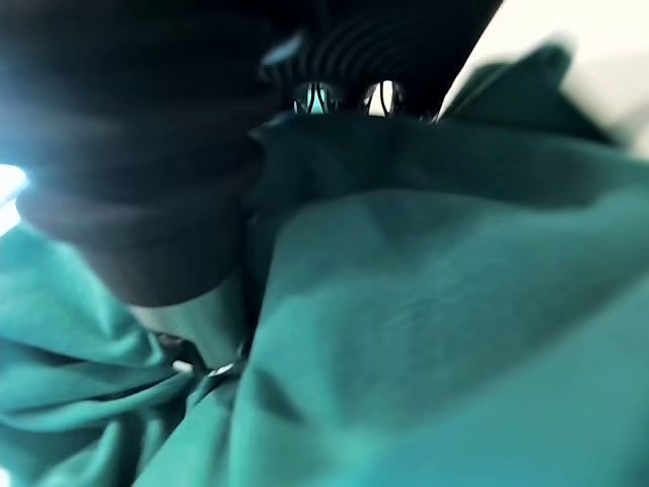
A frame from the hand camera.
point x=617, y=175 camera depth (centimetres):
10.5
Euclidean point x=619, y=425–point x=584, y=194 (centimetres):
7.3
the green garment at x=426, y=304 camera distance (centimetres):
9.1
